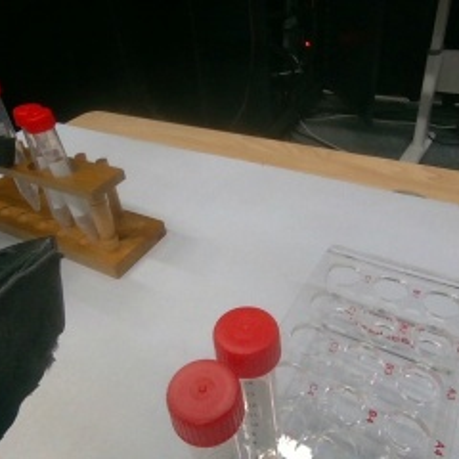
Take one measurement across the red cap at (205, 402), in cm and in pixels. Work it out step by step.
Actual size ~ 2.0 cm
Opposite edges: (169, 412), (241, 394)
Apparent size = sqrt((241 - 169)**2 + (412 - 394)**2) = 74 px
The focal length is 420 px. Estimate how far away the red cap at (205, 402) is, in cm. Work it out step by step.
Depth = focal length * actual size / apparent size = 420 * 2.0 / 74 = 11.4 cm
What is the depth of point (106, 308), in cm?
31.8
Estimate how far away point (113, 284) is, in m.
0.339
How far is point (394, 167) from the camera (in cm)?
47.2
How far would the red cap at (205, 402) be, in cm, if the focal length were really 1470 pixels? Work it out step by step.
Depth = focal length * actual size / apparent size = 1470 * 2.0 / 74 = 39.7 cm
